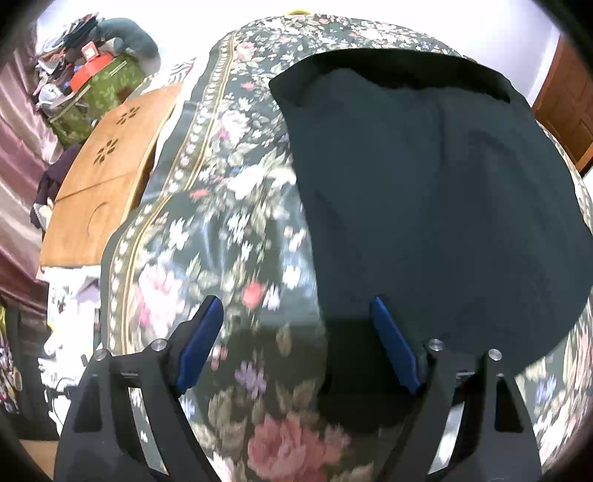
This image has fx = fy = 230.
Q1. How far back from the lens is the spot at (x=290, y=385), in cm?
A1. Its depth is about 11.2 centimeters.

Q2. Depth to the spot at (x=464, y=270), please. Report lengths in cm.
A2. 10.7 centimeters or so.

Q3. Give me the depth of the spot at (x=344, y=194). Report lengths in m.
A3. 0.148 meters, roughly.

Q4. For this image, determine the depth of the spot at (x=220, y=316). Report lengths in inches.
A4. The camera is 4.0 inches from the spot at (x=220, y=316).

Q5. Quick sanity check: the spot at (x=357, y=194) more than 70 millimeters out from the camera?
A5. Yes.

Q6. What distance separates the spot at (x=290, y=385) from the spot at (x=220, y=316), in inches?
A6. Just about 2.3 inches.

